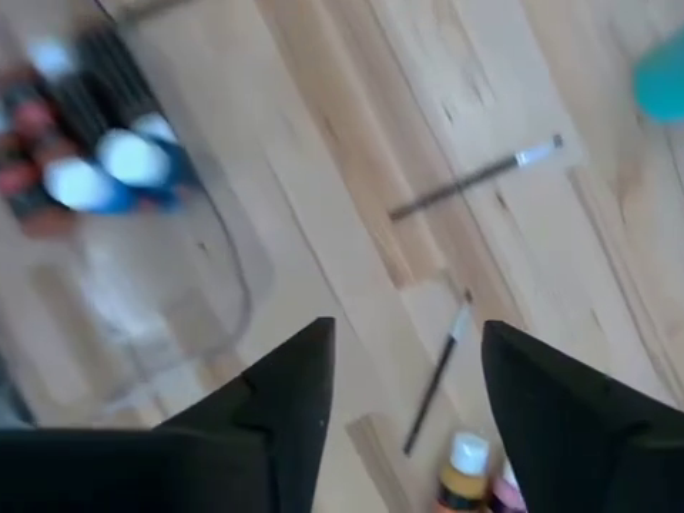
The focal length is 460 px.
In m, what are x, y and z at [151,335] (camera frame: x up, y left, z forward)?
(-0.064, 0.154, 0.383)

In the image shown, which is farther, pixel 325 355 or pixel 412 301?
pixel 412 301

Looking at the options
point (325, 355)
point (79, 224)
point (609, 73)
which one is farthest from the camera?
point (79, 224)

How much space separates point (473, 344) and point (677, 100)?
8.65 inches

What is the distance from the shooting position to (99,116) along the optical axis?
335mm

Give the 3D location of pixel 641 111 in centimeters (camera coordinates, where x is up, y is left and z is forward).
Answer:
(10.8, -22.5, 33.3)

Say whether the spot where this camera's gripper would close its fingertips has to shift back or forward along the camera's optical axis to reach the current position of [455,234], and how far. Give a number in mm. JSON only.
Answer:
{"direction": "forward", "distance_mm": 245}

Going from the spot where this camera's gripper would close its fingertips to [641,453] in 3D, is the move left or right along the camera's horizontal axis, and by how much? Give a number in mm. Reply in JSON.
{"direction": "right", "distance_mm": 19}

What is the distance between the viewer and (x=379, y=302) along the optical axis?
1.193 feet

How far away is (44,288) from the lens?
38.7 cm

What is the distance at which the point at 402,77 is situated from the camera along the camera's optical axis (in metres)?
0.346

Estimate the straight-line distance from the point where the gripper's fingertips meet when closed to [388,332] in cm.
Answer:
26.1

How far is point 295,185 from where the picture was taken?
361 millimetres

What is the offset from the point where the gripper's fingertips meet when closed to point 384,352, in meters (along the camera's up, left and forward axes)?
(-0.058, -0.017, 0.259)

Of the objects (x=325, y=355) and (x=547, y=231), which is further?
(x=547, y=231)

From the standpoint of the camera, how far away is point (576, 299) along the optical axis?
1.148ft

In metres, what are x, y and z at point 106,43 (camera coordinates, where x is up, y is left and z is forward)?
(0.149, 0.165, 0.332)

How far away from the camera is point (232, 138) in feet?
1.186

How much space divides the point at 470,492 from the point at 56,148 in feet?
1.285

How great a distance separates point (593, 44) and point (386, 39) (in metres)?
0.153

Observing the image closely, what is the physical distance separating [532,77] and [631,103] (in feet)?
0.253

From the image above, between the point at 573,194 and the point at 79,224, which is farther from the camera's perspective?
the point at 79,224

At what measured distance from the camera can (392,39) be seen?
344mm

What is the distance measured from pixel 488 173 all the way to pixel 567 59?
0.101 metres

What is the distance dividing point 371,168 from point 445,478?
24.6cm

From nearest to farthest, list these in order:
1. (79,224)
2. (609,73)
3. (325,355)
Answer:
(325,355)
(609,73)
(79,224)

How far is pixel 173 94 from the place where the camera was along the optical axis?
362mm
